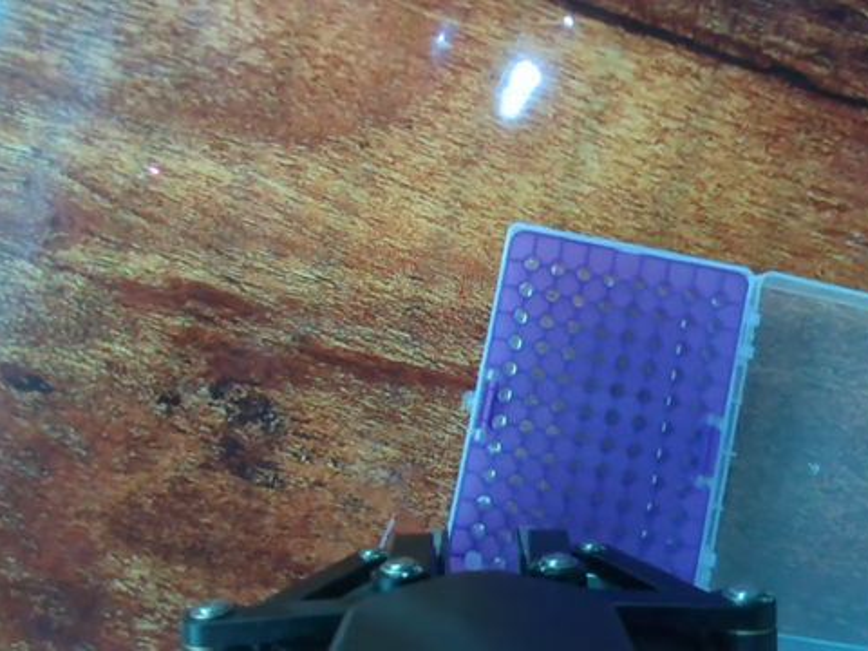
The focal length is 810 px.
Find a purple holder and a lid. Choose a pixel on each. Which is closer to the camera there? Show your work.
Purple holder: pixel (615, 328), depth ≈ 26.7 cm
Lid: pixel (843, 496), depth ≈ 30.5 cm
Comparison: 26.7 < 30.5
Answer: purple holder
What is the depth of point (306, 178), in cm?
32.0
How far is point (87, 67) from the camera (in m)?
0.325
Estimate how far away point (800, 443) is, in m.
0.306
